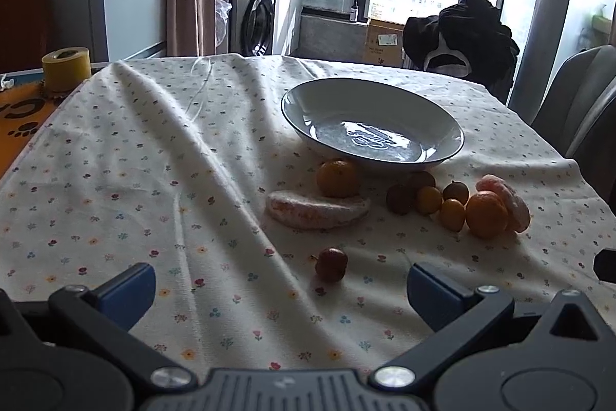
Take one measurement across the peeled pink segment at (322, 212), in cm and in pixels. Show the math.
Physical size ≈ 8.0 cm
Opposite edges: (265, 207), (363, 216)
Size in the image = √((363 − 265)² + (216 − 207)²) = 98 px
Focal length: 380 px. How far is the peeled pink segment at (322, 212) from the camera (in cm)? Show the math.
Distance from the camera = focal length × physical size ÷ size in the image = 380 × 8.0 ÷ 98 = 31.0 cm
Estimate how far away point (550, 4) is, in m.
1.04
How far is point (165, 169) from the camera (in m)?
0.35
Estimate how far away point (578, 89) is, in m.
1.01
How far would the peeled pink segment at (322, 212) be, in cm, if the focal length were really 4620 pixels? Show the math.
Distance from the camera = focal length × physical size ÷ size in the image = 4620 × 8.0 ÷ 98 = 377.1 cm
